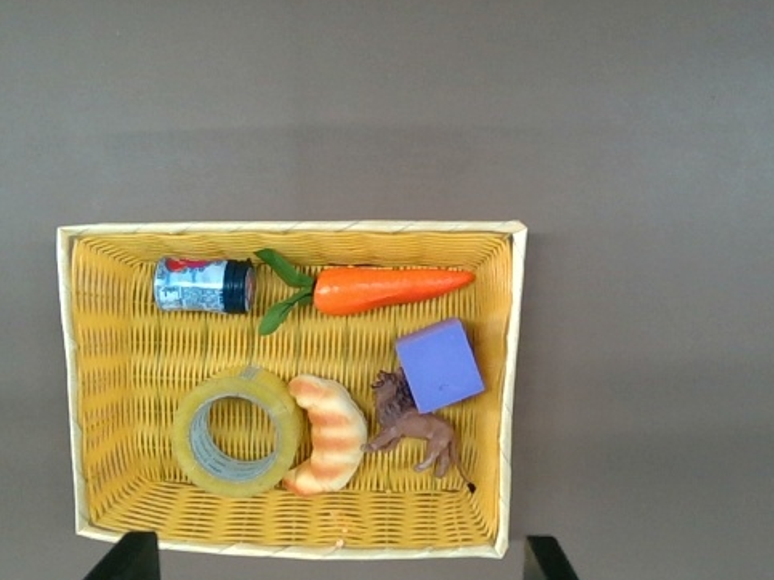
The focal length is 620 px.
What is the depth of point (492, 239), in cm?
51.9
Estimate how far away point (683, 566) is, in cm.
60.4
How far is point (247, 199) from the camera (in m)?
0.57
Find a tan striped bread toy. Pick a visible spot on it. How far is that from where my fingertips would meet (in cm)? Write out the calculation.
Where the fingertips would meet: pixel (347, 550), depth: about 16.4 cm
Tan striped bread toy: pixel (329, 431), depth: about 55.8 cm
Ahead = object depth - fingertip depth = 55.8 - 16.4 = 39.4 cm
Right of the fingertips: about -4.3 cm
Down from the fingertips: about 3.7 cm
Distance = sqrt(ahead^2 + right^2 + down^2) = sqrt(39.4^2 + (-4.3)^2 + 3.7^2) = 39.8 cm
